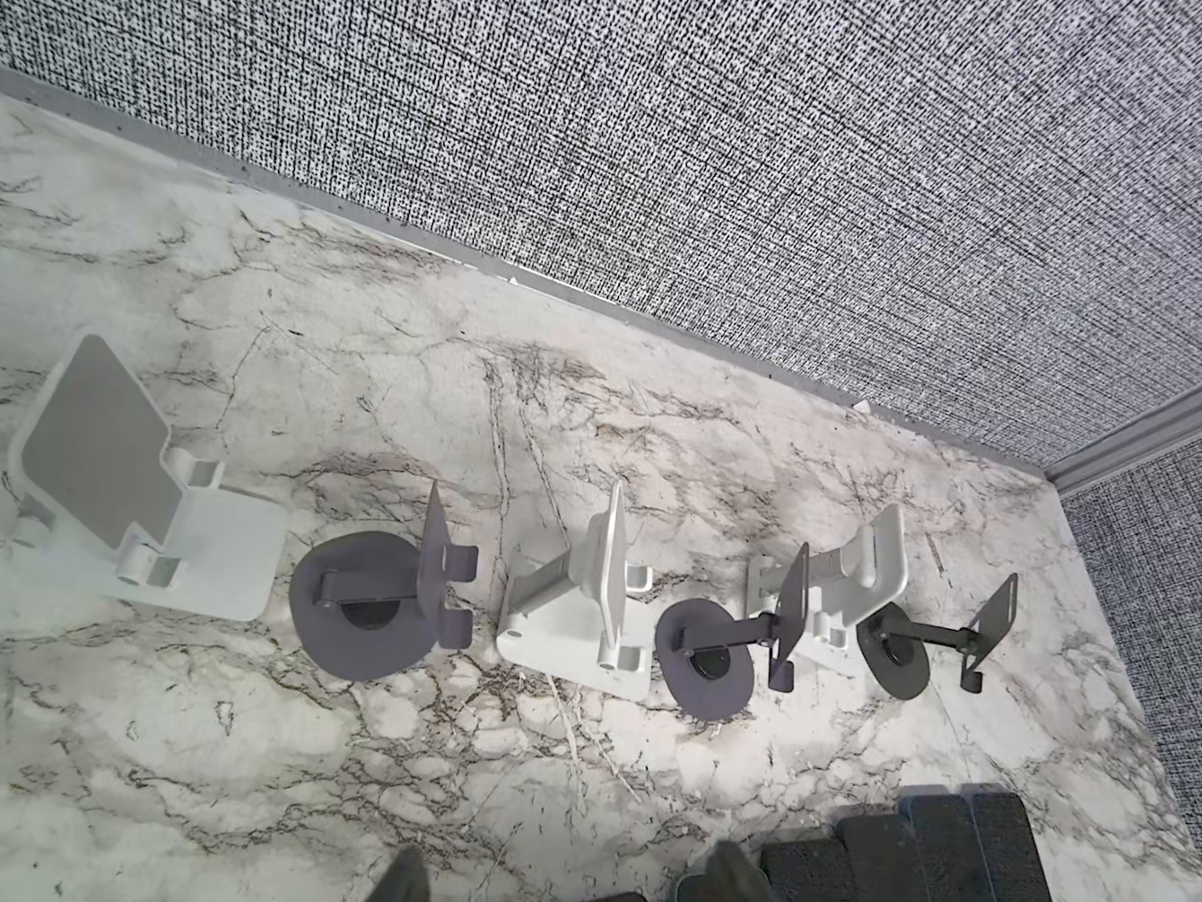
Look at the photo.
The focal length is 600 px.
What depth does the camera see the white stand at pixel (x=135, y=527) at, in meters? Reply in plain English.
The distance from the camera to the white stand at pixel (x=135, y=527) is 0.265 meters.

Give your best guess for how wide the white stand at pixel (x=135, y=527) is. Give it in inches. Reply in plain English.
The width of the white stand at pixel (x=135, y=527) is 3.3 inches.

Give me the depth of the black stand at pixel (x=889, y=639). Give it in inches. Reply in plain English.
In this image, the depth of the black stand at pixel (x=889, y=639) is roughly 20.6 inches.

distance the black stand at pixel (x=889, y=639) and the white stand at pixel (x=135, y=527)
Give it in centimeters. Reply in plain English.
Straight-line distance, the black stand at pixel (x=889, y=639) to the white stand at pixel (x=135, y=527): 54.3 centimeters.

